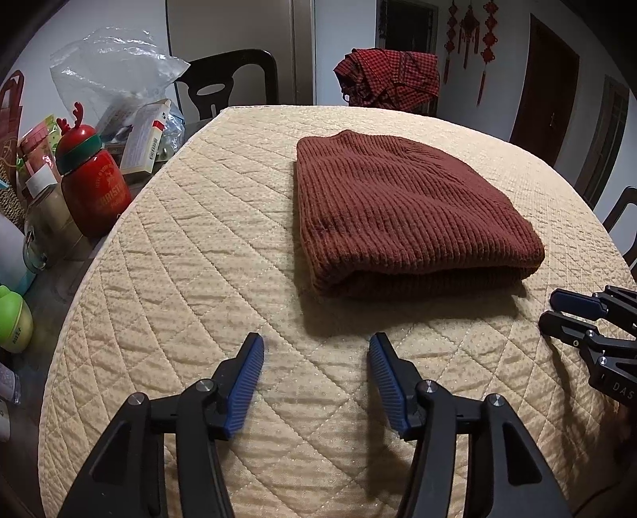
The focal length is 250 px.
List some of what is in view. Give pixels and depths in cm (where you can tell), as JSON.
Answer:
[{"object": "cream quilted table cover", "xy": [191, 247], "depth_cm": 17.0}, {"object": "clear plastic bag", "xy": [112, 67]}, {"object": "rust-brown knitted garment", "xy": [405, 210], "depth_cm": 12.9}, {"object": "red checked cloth", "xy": [387, 76], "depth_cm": 73.6}, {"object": "green jar", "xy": [13, 319]}]

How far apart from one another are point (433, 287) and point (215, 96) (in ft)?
2.46

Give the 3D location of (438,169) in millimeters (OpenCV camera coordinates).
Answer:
(104, -86, 172)

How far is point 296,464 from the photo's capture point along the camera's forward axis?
84 mm

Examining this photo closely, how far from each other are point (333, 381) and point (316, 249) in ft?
0.22

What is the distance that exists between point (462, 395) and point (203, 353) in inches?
5.54

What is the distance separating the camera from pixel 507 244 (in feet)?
0.38

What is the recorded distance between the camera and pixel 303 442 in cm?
9.1

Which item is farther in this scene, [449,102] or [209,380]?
[449,102]

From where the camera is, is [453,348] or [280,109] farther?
[280,109]

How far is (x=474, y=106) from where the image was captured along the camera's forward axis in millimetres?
1681

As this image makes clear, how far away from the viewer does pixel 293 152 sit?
27.6 centimetres

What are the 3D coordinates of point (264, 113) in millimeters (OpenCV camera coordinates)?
(-100, -331, 422)

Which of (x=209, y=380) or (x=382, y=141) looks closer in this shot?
(x=209, y=380)

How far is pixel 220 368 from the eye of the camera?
0.291 feet

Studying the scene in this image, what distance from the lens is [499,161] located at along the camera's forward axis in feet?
1.03

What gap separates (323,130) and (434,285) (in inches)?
12.12

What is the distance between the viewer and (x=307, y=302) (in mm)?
140
